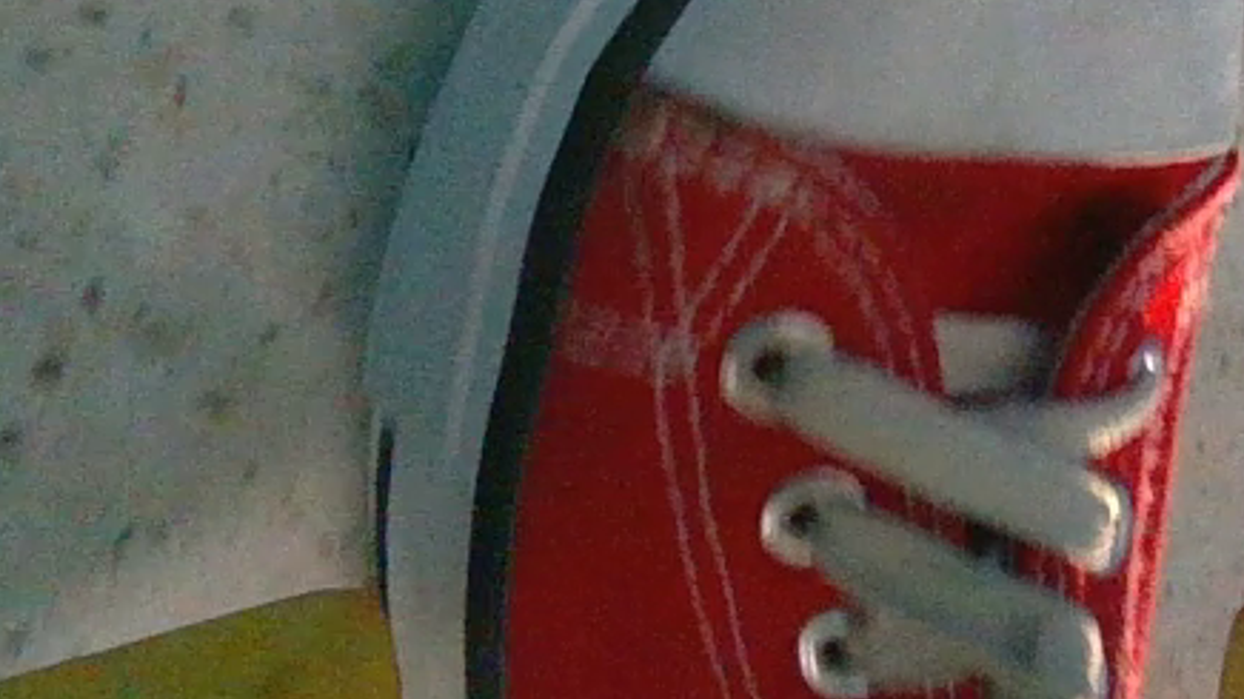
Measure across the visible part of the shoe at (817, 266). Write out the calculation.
Physical span: about 8.0 cm
Endpoints: (402, 203), (1194, 325)
Span in the image = sqrt((1194 - 402)^2 + (325 - 203)^2) = 801 px
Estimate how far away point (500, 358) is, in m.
0.092
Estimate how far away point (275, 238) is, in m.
0.104
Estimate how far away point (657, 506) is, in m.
0.097
